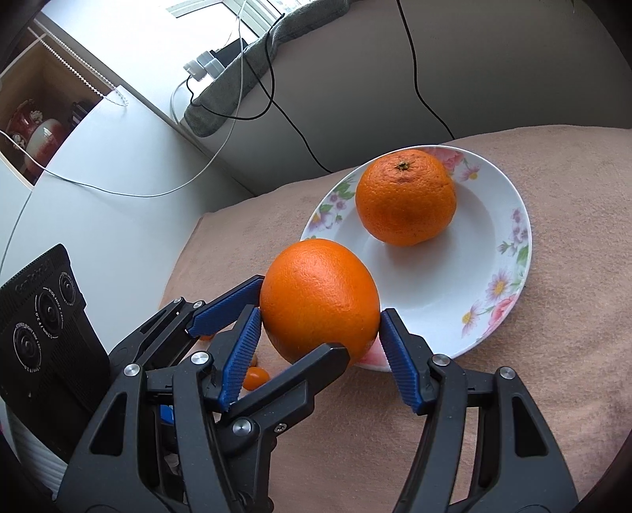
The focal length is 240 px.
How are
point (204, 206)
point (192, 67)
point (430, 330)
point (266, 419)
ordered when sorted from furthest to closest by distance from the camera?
point (204, 206), point (192, 67), point (430, 330), point (266, 419)

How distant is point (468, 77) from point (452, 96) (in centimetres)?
4.3

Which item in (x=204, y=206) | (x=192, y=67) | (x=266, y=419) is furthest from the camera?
(x=204, y=206)

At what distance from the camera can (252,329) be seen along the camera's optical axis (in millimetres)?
103

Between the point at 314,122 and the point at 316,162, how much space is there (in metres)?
0.097

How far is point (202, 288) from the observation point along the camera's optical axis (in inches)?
14.13

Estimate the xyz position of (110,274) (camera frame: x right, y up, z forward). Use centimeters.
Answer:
(-40.2, -4.8, 34.4)

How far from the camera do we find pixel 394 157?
15.7 cm

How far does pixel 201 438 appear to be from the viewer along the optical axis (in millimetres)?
42

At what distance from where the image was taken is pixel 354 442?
0.127 metres

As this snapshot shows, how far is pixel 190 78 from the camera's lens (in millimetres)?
438

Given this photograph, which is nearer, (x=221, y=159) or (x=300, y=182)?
(x=300, y=182)

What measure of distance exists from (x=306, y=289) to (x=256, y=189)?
56.9 centimetres

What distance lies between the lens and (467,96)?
253 millimetres

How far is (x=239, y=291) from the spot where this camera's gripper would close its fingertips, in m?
0.051

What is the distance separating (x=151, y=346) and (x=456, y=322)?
0.179 metres

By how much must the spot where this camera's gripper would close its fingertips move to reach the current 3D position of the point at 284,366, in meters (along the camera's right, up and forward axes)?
(-0.031, -0.069, 0.071)

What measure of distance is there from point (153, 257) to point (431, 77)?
59.4 cm

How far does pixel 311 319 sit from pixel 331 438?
4.57 inches

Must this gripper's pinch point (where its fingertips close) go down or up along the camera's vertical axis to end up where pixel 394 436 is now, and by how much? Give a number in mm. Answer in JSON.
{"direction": "down", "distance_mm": 84}

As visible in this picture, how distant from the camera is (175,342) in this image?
0.120m

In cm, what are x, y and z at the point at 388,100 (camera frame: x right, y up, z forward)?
(10.8, 22.5, 30.8)

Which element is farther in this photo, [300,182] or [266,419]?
[300,182]

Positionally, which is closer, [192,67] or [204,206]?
[192,67]

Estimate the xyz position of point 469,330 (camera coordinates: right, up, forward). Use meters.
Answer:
(0.082, -0.044, 0.107)

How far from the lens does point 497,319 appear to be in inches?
3.76

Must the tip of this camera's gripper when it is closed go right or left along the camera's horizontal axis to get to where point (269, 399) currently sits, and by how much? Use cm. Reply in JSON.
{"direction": "left", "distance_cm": 1.8}
